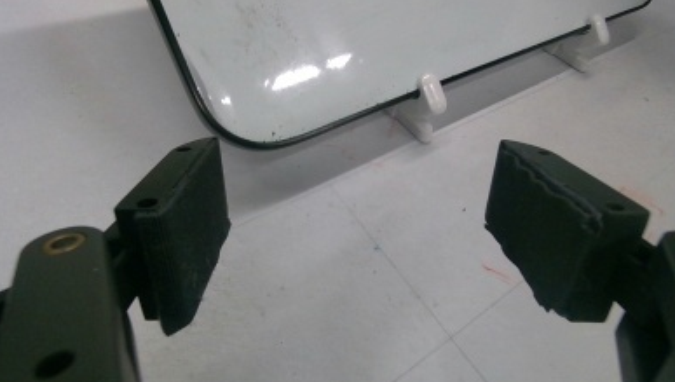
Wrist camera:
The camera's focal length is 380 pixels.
Quick one: depth of point <621, 20>? Give it in centimetres. Reply in plain English.
36.4 centimeters from the camera.
Estimate the camera's range to point <274, 327>. Give it in centimetres. Reply in plain English.
Approximately 14.8 centimeters.
Looking at this photo, what's the depth of point <13, 199>? Give it in centimetres. Reply in plain English.
Around 16.7 centimeters.
Distance, point <607, 138> to point <503, 173>? Give it in centimetres. Reply in plain English.
I'd say 20.3 centimeters.
Distance of point <7, 18> from the lens? Give it in centimetres. Reply in plain English.
Approximately 24.8 centimeters.
how far between point <7, 18> and point <327, 320>
Give it in centimetres. Reply in plain English.
I'd say 28.7 centimeters.
